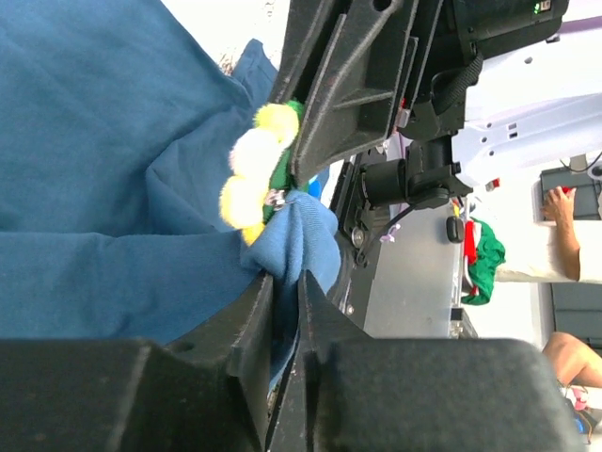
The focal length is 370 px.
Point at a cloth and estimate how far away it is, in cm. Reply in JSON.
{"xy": [490, 249], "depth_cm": 113.9}
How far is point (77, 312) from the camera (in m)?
0.20
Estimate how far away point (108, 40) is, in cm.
24.7
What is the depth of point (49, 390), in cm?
3.1
